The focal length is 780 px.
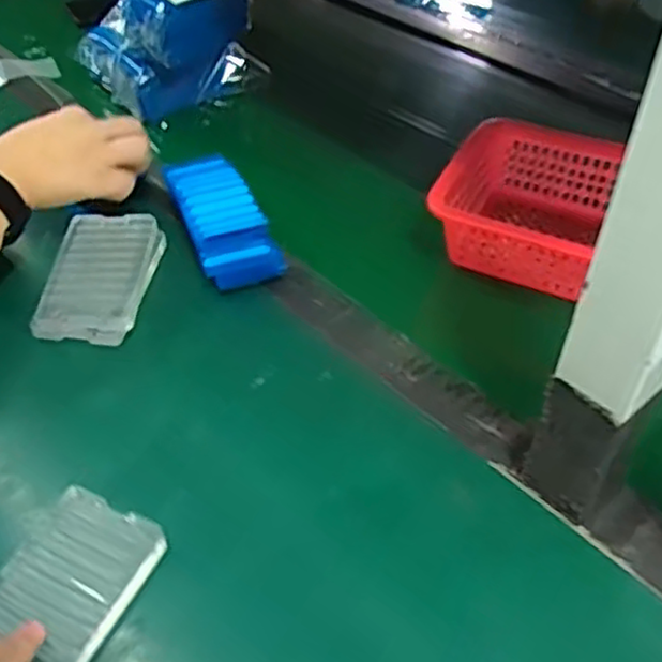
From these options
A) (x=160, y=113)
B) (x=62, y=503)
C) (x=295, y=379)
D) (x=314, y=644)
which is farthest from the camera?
(x=160, y=113)

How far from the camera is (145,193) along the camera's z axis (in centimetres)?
65.6

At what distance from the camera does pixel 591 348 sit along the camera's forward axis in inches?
15.09

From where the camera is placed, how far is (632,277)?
13.50 inches

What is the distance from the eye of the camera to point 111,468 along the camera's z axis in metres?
0.48

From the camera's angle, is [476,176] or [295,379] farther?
[476,176]

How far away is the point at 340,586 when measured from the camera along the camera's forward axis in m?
0.42

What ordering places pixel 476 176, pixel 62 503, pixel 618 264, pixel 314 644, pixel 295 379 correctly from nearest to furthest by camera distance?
pixel 618 264 → pixel 314 644 → pixel 62 503 → pixel 295 379 → pixel 476 176

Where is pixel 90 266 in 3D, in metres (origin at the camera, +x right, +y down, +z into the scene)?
(-0.183, -0.049, 0.583)

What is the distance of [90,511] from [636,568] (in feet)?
0.99

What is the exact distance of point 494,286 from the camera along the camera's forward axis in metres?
0.63

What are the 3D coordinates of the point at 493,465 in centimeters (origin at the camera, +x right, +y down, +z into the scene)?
(9.7, 8.0, 48.1)

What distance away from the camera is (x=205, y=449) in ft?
1.60

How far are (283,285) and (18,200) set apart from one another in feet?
0.70

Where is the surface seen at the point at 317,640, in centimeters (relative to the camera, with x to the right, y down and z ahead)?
(-0.7, 15.7, 40.6)

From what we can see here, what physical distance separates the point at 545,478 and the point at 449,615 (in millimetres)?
95

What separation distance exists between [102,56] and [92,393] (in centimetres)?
45.2

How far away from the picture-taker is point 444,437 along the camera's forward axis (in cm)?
49.6

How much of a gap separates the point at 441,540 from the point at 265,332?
8.00 inches

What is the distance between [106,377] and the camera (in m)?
0.53

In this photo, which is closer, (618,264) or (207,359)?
(618,264)

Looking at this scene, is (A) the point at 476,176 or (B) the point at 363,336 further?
(A) the point at 476,176

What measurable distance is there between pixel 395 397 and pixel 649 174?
24.7cm
